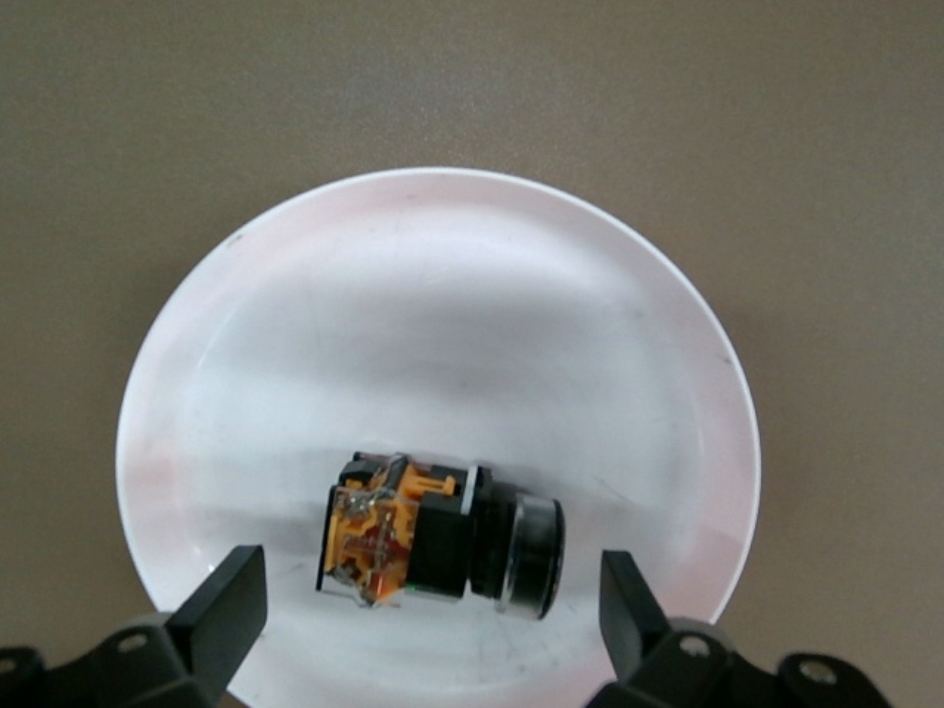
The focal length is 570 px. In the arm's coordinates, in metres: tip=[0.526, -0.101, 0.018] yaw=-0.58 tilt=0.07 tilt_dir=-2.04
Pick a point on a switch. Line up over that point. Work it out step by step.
Switch: at (440, 531)
Where the gripper would land: (438, 564)
Gap right in the picture ≈ 0.001 m
Gap up in the picture ≈ 0.014 m
Picture right, in the arm's axes = (cos(yaw), sin(yaw)) = (cos(-0.58), sin(-0.58)) = (0.836, -0.548)
Picture up, in the arm's axes = (-sin(yaw), cos(yaw)) = (0.548, 0.836)
Move = gap right × picture right + gap up × picture up = 0.001 × (0.836, -0.548) + 0.014 × (0.548, 0.836) = (0.009, 0.011) m
Target = tip + move = (0.526, -0.101) + (0.009, 0.011) = (0.535, -0.090) m
Length of the move = √(0.009² + 0.011²) = 0.014 m
Lined up already (within 0.02 m)? 0.014 < 0.02, so yes
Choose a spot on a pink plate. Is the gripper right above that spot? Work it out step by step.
Pink plate: at (266, 354)
Where the gripper would land: (438, 564)
Gap right in the picture ≈ -0.049 m
Gap up in the picture ≈ 0.059 m
Picture right, in the arm's axes = (cos(yaw), sin(yaw)) = (cos(-0.58), sin(-0.58)) = (0.836, -0.548)
Picture up, in the arm's axes = (-sin(yaw), cos(yaw)) = (0.548, 0.836)
Move = gap right × picture right + gap up × picture up = -0.049 × (0.836, -0.548) + 0.059 × (0.548, 0.836) = (-0.009, 0.076) m
Target = tip + move = (0.526, -0.101) + (-0.009, 0.076) = (0.517, -0.025) m
Length of the move = √((-0.009)² + 0.076²) = 0.077 m
Lined up (within 0.02 m)? 0.077 ≥ 0.02, so no
